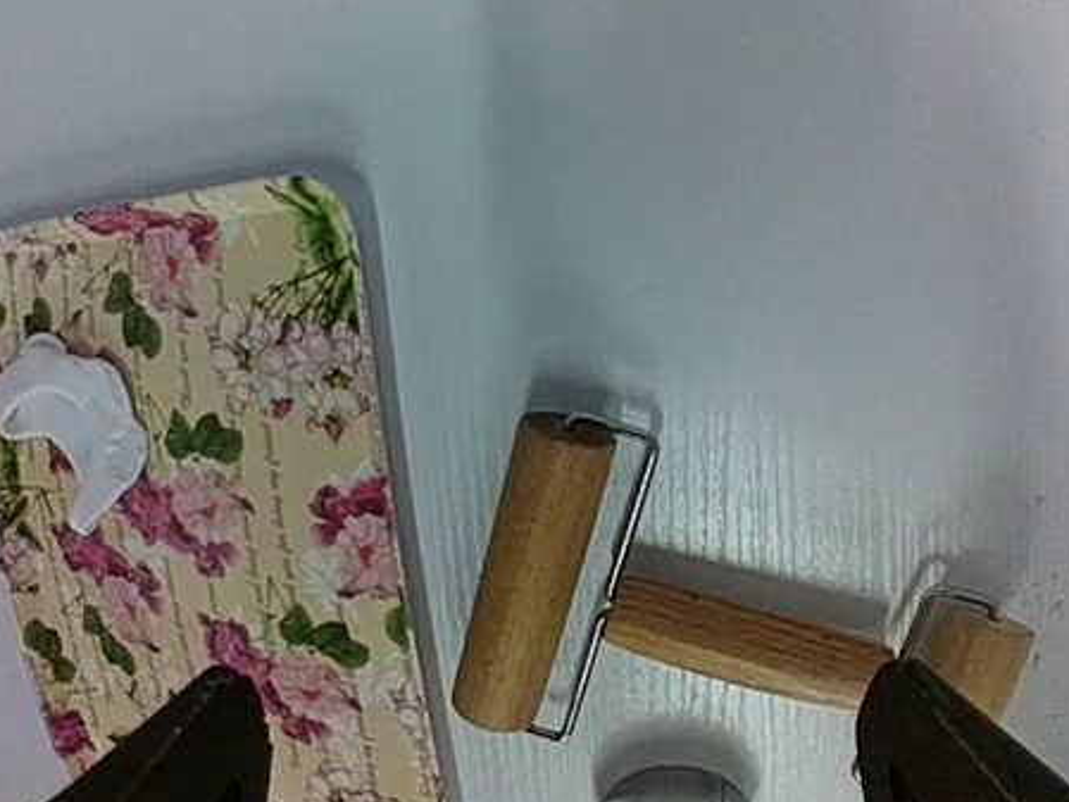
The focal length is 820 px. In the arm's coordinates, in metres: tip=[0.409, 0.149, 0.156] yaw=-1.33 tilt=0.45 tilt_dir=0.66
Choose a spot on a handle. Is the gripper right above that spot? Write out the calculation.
Handle: pixel (765, 653)
Where the gripper would land: (677, 434)
Error right in the image ≈ 0.029 m
Error up in the image ≈ -0.062 m
Image right, in the arm's axes = (cos(yaw), sin(yaw)) = (cos(-1.33), sin(-1.33)) = (0.238, -0.971)
Image up, in the arm's axes = (-sin(yaw), cos(yaw)) = (0.971, 0.238)
Move = error right * image right + error up * image up = 0.029 * (0.238, -0.971) + (-0.062) * (0.971, 0.238) = (-0.053, -0.043) m
Target = tip + move = (0.409, 0.149) + (-0.053, -0.043) = (0.356, 0.106) m
Length of the move = sqrt((-0.053)^2 + (-0.043)^2) = 0.068 m
Lined up (within 0.02 m)? 0.068 >= 0.02, so no
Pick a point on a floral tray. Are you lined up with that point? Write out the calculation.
Floral tray: pixel (246, 558)
Where the gripper would land: (677, 434)
Error right in the image ≈ -0.158 m
Error up in the image ≈ -0.056 m
Image right, in the arm's axes = (cos(yaw), sin(yaw)) = (cos(-1.33), sin(-1.33)) = (0.238, -0.971)
Image up, in the arm's axes = (-sin(yaw), cos(yaw)) = (0.971, 0.238)
Move = error right * image right + error up * image up = -0.158 * (0.238, -0.971) + (-0.056) * (0.971, 0.238) = (-0.092, 0.140) m
Target = tip + move = (0.409, 0.149) + (-0.092, 0.140) = (0.317, 0.289) m
Length of the move = sqrt((-0.092)^2 + 0.140^2) = 0.168 m
Lined up (within 0.02 m)? 0.168 >= 0.02, so no
